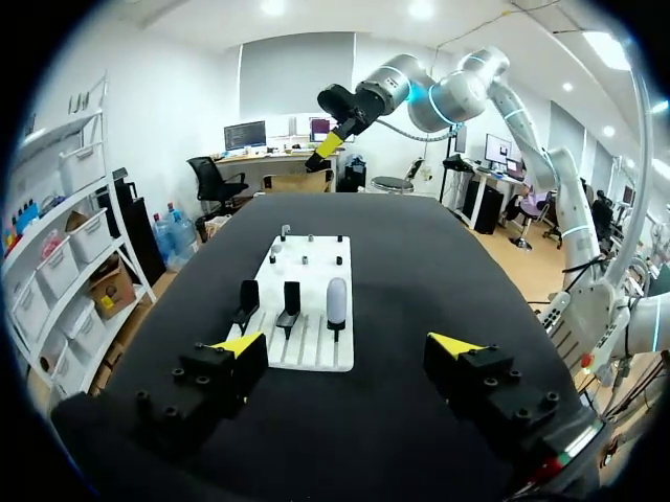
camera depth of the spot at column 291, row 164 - 2.56 m.
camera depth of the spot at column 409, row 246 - 0.46 m.
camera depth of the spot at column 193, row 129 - 1.86 m.
